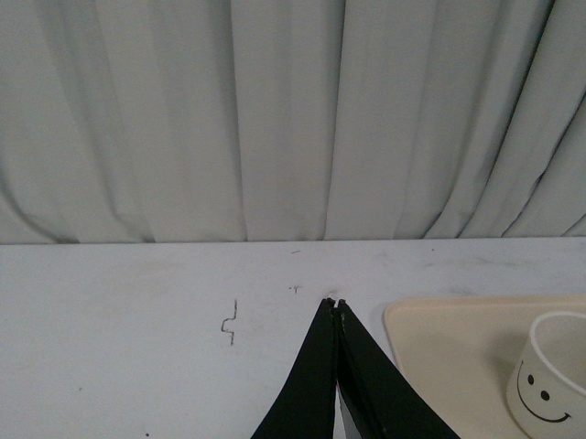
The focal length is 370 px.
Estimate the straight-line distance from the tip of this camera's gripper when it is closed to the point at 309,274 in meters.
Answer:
0.41

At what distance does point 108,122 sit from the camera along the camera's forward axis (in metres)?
0.45

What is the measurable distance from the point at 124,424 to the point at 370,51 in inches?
17.66

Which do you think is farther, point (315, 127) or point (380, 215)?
point (380, 215)

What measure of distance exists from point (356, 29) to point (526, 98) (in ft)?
0.76

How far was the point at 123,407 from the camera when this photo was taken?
342mm

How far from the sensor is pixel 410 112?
0.45 m

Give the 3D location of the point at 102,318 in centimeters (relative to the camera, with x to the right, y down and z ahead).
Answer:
(-23.0, 11.4, 43.8)

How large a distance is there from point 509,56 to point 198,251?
18.84 inches

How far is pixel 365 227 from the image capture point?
563mm

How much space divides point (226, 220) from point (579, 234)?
56.9 cm

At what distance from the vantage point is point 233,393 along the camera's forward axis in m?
0.35

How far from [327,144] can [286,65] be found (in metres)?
0.11

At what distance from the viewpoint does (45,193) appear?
51.0 centimetres

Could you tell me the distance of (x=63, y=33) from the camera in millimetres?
390

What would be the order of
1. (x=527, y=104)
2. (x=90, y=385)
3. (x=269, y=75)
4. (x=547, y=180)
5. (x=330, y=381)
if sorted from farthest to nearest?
(x=547, y=180) > (x=527, y=104) > (x=269, y=75) > (x=90, y=385) > (x=330, y=381)

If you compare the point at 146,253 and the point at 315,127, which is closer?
the point at 315,127

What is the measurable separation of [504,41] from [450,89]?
7.2cm

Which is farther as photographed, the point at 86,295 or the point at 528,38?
the point at 86,295

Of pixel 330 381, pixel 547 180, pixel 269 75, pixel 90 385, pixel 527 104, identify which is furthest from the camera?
pixel 547 180

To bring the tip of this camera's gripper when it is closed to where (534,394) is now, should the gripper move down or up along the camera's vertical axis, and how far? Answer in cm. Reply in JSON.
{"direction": "down", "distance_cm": 11.9}

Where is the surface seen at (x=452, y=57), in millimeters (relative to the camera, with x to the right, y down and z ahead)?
(187, -196, 423)

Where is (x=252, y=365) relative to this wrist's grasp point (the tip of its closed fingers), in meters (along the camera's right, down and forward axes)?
(-0.051, 0.126, 0.281)

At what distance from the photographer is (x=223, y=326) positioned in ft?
1.41

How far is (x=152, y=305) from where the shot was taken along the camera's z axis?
0.46 metres

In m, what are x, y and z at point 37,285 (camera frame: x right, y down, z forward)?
(-0.344, 0.082, 0.487)

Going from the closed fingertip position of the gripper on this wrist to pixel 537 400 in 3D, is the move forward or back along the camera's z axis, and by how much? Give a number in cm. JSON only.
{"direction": "forward", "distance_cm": 19.3}
